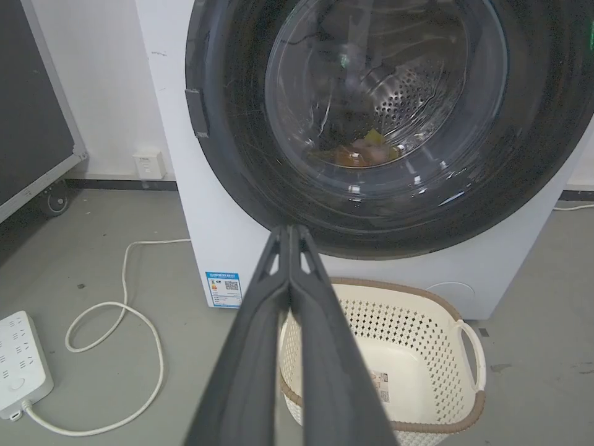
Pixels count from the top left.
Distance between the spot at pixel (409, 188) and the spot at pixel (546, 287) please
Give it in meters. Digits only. 0.570
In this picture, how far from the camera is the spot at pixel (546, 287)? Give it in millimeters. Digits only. 746
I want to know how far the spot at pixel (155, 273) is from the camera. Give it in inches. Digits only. 31.7
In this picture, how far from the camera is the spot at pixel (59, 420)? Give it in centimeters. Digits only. 51.8
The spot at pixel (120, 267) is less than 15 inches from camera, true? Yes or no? No
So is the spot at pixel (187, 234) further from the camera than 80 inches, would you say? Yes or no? No
